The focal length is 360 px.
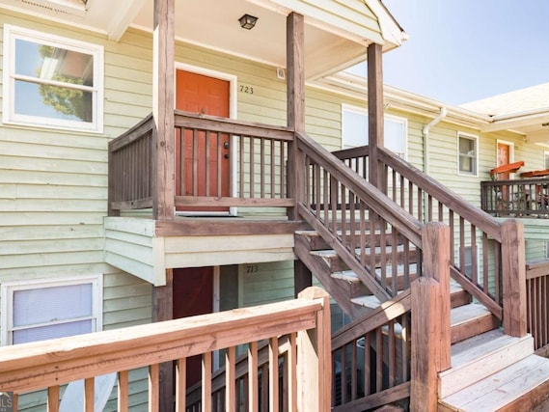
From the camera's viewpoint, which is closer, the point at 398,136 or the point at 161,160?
the point at 161,160

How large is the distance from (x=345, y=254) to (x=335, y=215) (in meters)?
0.40

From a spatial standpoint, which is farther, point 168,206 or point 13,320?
point 13,320

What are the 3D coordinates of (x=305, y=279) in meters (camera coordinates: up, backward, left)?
(-0.77, -3.83, -0.32)

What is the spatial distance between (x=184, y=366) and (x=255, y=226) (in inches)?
82.0

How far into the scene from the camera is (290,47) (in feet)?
11.9

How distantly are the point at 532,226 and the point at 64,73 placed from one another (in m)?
9.24

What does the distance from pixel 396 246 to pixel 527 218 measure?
24.2ft

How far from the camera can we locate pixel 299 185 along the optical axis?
3.60 meters

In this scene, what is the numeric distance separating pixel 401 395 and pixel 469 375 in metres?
0.44

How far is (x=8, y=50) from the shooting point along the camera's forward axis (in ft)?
11.6

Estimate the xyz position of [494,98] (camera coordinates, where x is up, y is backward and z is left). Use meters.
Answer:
(3.15, -10.91, -6.47)

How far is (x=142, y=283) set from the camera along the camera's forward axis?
14.2ft

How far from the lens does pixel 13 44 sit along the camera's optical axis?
3562 millimetres

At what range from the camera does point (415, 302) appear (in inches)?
82.3

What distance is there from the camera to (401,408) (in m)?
2.21

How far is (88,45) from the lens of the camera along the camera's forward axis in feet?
13.0

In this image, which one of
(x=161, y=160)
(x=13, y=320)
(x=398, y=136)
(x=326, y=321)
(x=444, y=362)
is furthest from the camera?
(x=398, y=136)

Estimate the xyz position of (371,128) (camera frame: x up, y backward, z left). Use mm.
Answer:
(889, -4211, -1119)

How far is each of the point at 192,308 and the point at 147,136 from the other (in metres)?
2.69

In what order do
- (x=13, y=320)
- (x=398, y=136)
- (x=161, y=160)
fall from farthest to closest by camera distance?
(x=398, y=136), (x=13, y=320), (x=161, y=160)

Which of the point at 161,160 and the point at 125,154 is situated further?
the point at 125,154

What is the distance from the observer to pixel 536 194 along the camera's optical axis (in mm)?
8323
